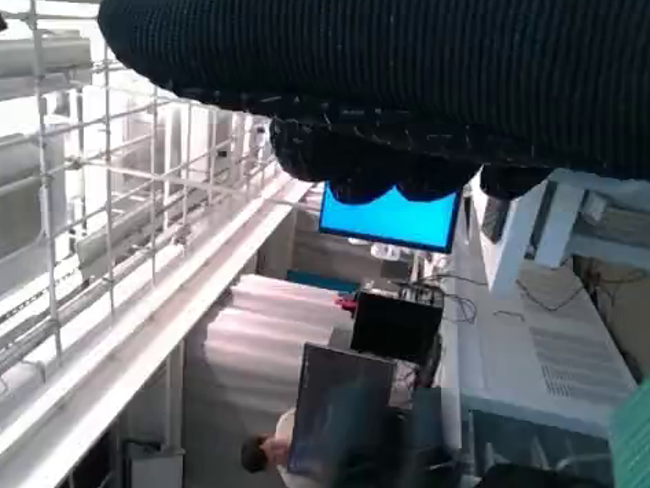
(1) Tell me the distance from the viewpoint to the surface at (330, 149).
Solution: 11 cm
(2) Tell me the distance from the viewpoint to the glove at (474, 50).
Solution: 6 cm
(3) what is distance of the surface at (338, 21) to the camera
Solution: 7 cm
